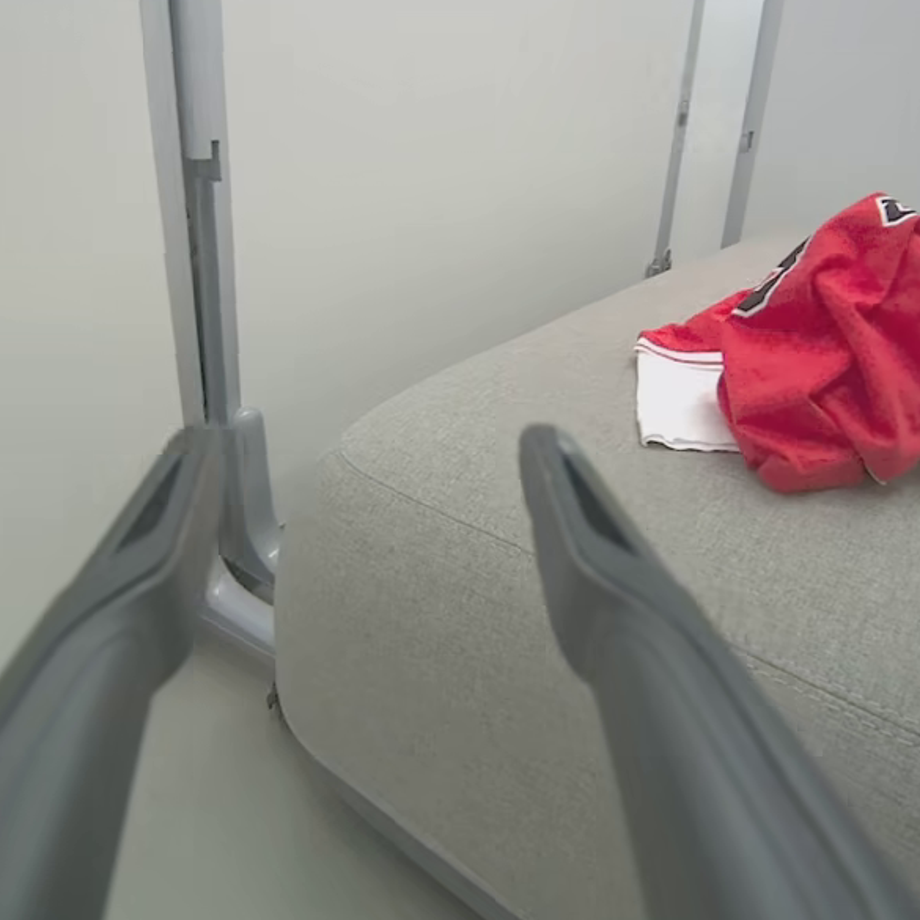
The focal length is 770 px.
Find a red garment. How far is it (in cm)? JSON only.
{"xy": [845, 340], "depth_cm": 39.7}
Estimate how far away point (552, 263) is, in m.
1.241
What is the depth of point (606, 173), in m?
1.297
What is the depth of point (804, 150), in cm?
138.2
